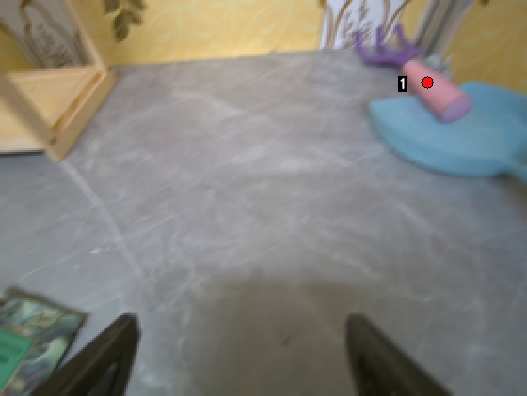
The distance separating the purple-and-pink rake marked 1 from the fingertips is 324 mm.
